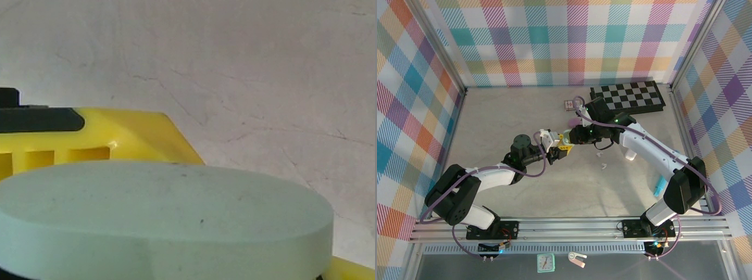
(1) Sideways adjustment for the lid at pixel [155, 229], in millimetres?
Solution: left 14 mm
